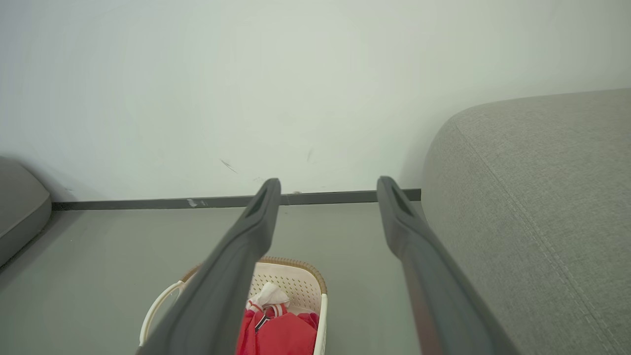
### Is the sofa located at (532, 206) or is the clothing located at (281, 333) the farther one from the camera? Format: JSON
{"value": "clothing"}

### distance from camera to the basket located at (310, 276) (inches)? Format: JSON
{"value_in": 16.8}

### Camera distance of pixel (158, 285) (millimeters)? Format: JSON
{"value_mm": 615}

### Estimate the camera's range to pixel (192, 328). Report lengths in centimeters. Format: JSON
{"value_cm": 5.4}

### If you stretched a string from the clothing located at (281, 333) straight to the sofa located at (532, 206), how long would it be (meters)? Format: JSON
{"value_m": 0.377}

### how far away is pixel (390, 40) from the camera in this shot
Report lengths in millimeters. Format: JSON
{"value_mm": 443}

